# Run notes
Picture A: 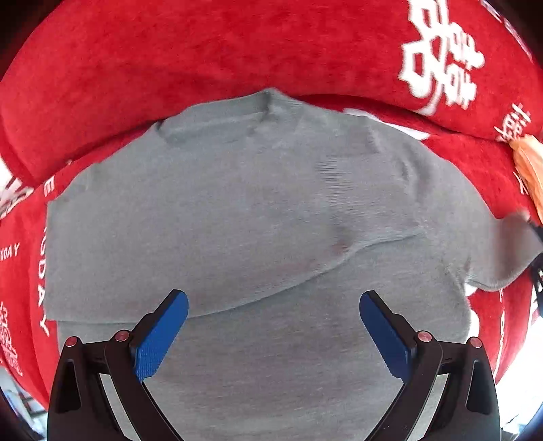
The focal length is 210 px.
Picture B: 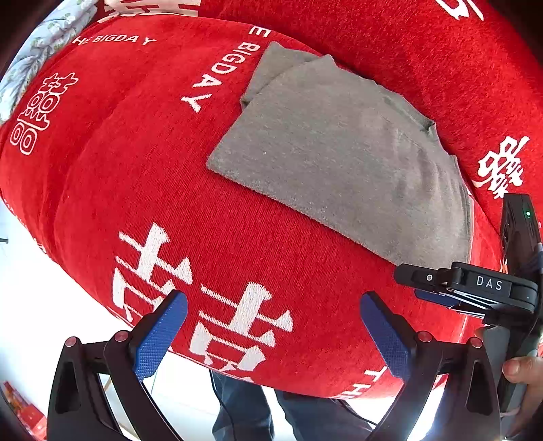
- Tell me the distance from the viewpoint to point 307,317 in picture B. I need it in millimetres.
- 244 millimetres
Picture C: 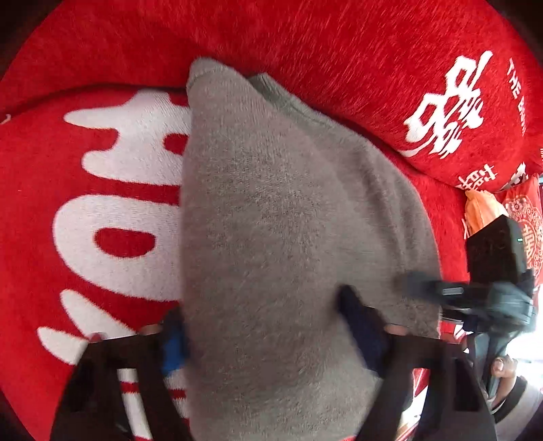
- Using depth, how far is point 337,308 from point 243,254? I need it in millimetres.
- 66 millimetres
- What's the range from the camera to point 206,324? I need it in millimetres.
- 88 millimetres
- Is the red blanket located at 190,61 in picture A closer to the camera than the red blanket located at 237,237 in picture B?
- Yes
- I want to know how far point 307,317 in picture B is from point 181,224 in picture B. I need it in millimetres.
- 189 millimetres
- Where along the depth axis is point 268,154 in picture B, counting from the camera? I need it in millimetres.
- 234 millimetres
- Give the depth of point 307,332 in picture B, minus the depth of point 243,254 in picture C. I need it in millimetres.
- 147 millimetres
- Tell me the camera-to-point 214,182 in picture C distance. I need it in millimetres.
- 103 millimetres
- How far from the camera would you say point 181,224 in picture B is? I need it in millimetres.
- 224 millimetres
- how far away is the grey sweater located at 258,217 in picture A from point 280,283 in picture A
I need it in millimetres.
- 57 millimetres
